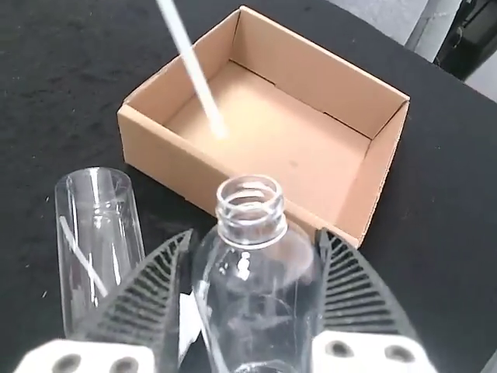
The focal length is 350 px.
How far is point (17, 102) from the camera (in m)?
0.26
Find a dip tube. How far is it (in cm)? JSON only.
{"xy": [191, 67], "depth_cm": 26.2}
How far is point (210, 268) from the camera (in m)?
0.11
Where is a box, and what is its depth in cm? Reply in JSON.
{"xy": [287, 131], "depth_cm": 29.7}
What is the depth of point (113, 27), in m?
0.32
